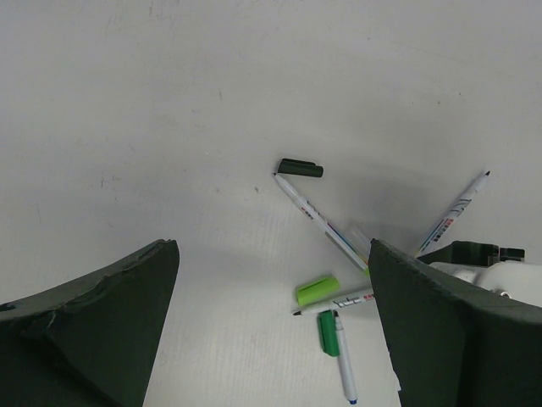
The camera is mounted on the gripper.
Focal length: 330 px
depth check: the spot at column 367, row 392 beyond the spot at column 472, row 304? Format: JSON

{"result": true}

I need to know: is the spot at column 131, row 31 nearer the camera than the spot at column 502, row 219 is? Format: JSON

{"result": true}

From the camera's point of view, is the spot at column 429, row 285 more than 20 centimetres away? Format: JSON

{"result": false}

Camera-to-spot at column 126, row 131 range? I need it in cm. Roughly is fine. Format: JSON

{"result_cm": 29}

